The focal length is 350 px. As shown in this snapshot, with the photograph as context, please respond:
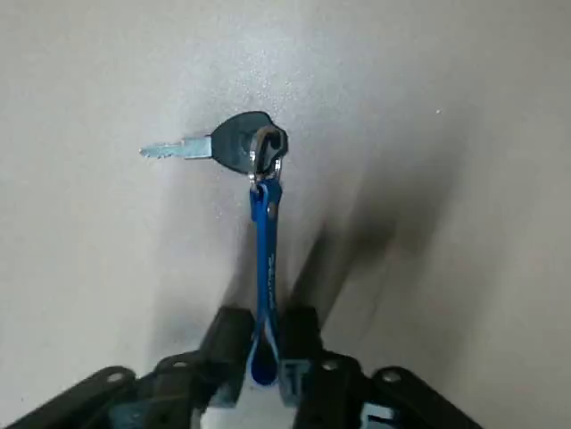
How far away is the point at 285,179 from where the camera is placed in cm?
15.8

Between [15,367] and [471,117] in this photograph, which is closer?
[471,117]

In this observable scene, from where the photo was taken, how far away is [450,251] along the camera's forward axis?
16.3cm

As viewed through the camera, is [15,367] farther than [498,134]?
Yes

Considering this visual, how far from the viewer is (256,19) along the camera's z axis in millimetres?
147

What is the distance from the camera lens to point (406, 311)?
0.552ft

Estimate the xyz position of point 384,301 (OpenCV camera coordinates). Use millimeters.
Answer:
(47, 41, 167)

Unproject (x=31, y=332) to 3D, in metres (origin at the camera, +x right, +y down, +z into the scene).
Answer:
(-0.129, 0.058, 0.172)

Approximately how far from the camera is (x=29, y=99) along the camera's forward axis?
0.502ft

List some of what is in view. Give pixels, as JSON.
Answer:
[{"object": "blue strap", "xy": [268, 246]}]

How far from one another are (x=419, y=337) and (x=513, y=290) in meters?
0.051

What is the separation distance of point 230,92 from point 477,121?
111 mm

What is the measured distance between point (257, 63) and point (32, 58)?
99mm

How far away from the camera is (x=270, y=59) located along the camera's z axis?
0.491 feet

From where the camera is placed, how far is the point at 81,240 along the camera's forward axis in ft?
0.537

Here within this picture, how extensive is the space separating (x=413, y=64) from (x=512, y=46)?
0.043 m

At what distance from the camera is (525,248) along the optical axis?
16.3 centimetres
